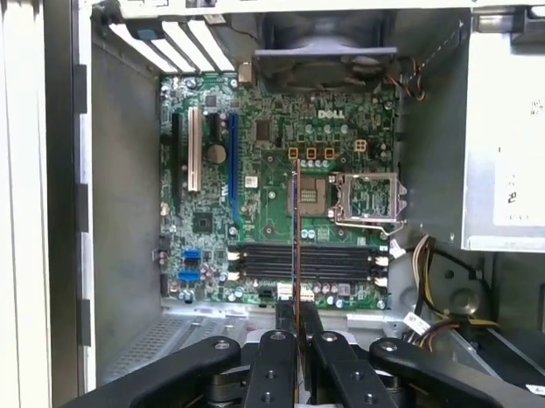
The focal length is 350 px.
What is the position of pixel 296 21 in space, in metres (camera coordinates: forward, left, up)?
(0.211, -0.014, 0.112)

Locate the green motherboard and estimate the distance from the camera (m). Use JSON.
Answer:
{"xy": [263, 211], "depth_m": 0.362}

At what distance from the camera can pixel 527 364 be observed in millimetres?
251

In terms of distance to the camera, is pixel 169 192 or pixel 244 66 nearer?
pixel 244 66

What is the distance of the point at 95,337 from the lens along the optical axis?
0.889ft

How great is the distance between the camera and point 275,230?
36.2 centimetres

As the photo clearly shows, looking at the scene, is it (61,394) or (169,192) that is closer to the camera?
(61,394)

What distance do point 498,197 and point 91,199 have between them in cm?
25.5

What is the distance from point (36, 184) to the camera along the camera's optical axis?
405 millimetres

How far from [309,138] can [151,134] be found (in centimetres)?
16.2

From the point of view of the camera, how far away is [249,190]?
1.191ft

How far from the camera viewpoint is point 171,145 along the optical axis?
0.364 metres

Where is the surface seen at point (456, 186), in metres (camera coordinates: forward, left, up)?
(0.218, -0.117, 0.011)

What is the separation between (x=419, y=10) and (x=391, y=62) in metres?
0.033

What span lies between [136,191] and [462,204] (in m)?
0.274

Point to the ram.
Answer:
(301,241)

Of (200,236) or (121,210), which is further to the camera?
(200,236)

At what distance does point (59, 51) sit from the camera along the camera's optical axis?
21.4cm

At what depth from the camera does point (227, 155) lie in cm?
36.1
